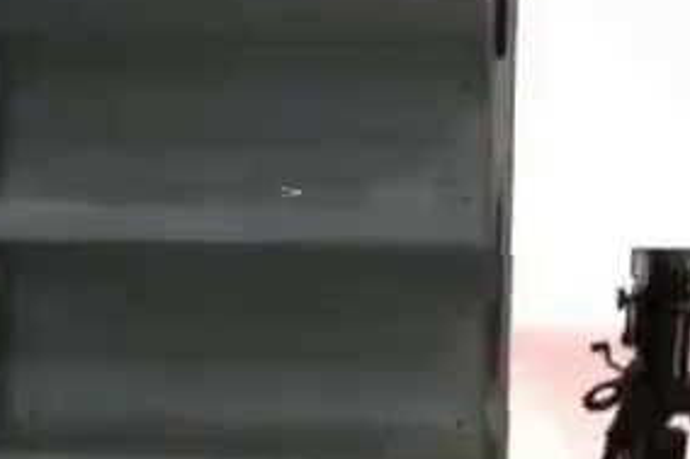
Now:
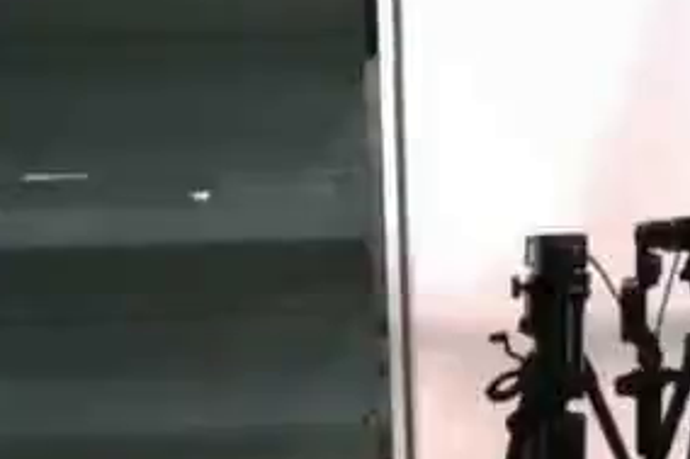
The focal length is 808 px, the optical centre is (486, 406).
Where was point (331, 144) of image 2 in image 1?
[443, 149]
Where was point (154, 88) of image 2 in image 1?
[277, 91]
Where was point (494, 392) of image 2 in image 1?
[590, 401]
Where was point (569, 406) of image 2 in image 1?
[672, 421]
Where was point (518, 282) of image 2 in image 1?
[624, 294]
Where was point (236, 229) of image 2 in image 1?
[355, 231]
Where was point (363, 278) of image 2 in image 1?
[477, 283]
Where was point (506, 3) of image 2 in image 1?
[622, 12]
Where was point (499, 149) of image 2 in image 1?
[606, 158]
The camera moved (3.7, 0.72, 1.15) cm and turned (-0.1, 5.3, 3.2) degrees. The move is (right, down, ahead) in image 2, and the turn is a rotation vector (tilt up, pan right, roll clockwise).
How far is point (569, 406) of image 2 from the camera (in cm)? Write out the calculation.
Same point in image 1: (672, 421)
Lens distortion: small
With the camera's turn undone = (672, 421) rotated by (0.1, -5.3, -3.2) degrees = (595, 411)
Disparity in x = 595 - 569 = 26 px
Pixels from centre = 595 - 486 = 109 px
Depth = (focal length * move right - pixels from centre * move ahead) / disparity = (808 * 3.7 - 109 * 1.15) / 26 = (2989.6 - 125.35) / 26 = 2864.25 / 26 = 110.2 cm
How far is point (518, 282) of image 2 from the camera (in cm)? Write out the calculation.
Same point in image 1: (624, 294)
Lens distortion: small
With the camera's turn undone = (624, 294) rotated by (0.1, -5.3, -3.2) degrees = (542, 288)
Disparity in x = 542 - 518 = 24 px
Pixels from centre = 542 - 486 = 56 px
Depth = (focal length * move right - pixels from centre * move ahead) / disparity = (808 * 3.7 - 56 * 1.15) / 24 = (2989.6 - 64.4) / 24 = 2925.2 / 24 = 121.9 cm
